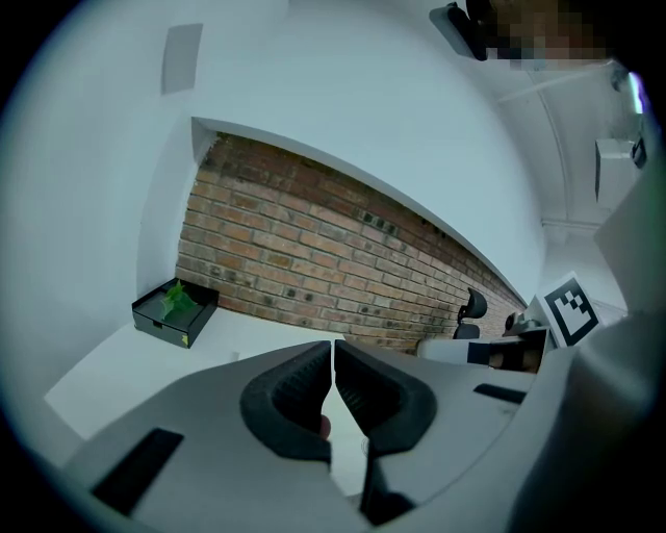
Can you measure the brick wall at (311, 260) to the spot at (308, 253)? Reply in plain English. It comes to 1.3 inches.
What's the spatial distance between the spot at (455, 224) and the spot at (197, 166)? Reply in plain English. Roughly 46.7 inches in a straight line.
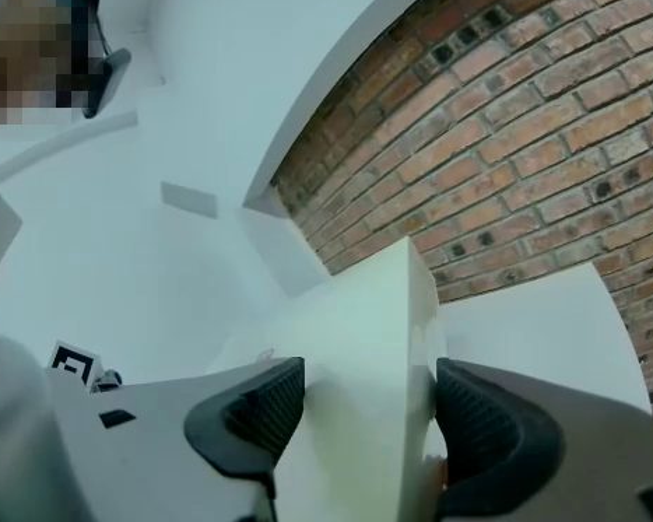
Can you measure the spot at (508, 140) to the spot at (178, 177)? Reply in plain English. It comes to 41.3 inches.
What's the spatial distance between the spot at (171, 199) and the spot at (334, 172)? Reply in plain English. Roughly 26.5 inches in a straight line.
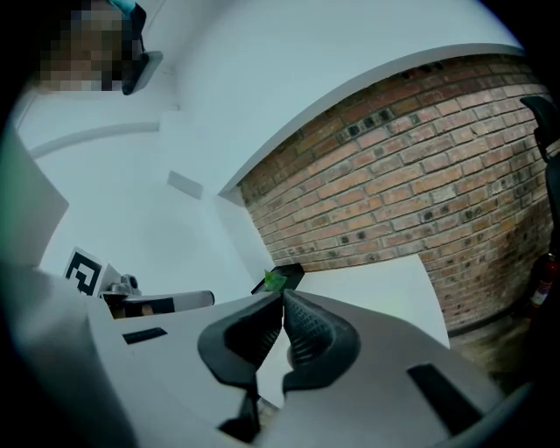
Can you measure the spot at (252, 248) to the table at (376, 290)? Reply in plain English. It comes to 28.2 inches.
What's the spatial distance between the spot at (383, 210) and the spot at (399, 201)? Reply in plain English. Roughly 2.9 inches in a straight line.
